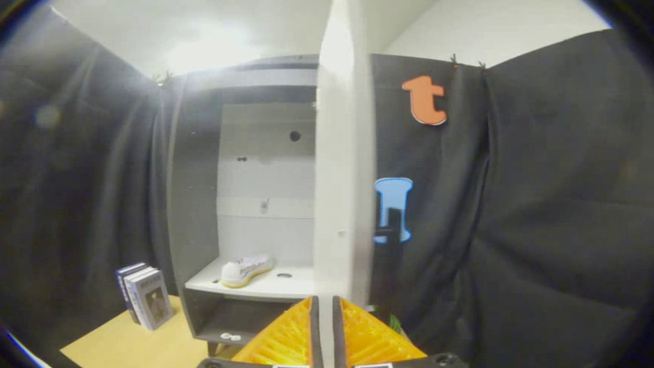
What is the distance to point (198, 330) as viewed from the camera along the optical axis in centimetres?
49.3

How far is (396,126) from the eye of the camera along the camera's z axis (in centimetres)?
96.8

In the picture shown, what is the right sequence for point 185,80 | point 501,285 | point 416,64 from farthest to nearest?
point 416,64 > point 501,285 > point 185,80

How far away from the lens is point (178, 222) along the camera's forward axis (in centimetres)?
50.9

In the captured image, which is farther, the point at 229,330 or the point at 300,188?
the point at 300,188

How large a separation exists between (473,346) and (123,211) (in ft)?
6.004

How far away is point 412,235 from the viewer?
948mm

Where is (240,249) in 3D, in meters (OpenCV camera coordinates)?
(-0.296, 0.252, 0.777)

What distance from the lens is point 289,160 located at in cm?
80.1

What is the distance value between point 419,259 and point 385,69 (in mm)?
972

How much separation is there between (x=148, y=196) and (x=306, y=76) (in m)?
0.962

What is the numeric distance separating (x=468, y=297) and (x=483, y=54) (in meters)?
1.420

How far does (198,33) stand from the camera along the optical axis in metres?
1.395

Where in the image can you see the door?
[345,146]

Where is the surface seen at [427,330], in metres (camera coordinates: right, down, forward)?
(0.532, 0.863, 0.986)

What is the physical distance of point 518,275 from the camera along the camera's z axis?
2.208 feet

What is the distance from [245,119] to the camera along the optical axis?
31.16 inches

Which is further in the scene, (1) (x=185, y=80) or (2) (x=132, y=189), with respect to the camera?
(2) (x=132, y=189)
